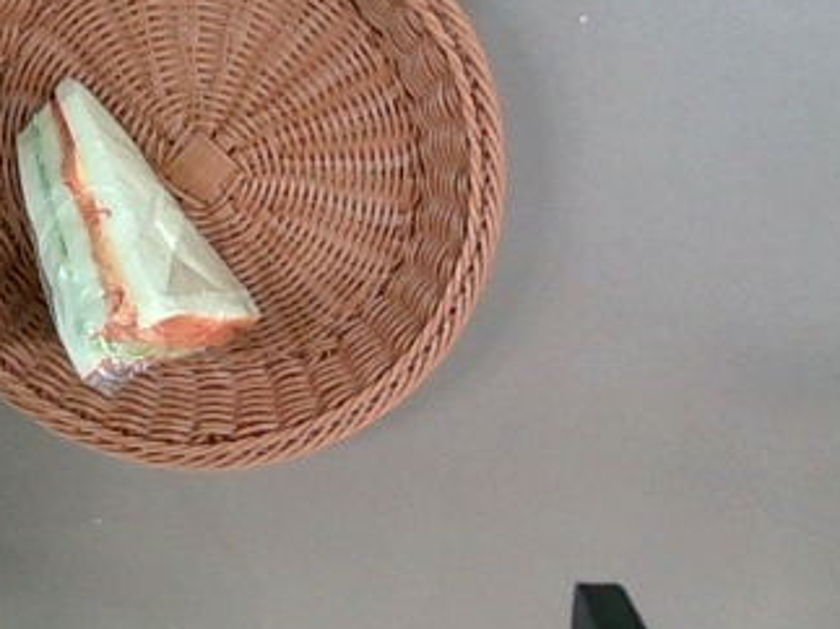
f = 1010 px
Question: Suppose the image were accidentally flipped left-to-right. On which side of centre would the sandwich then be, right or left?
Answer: right

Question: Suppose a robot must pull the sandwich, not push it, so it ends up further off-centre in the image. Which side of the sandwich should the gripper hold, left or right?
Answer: left

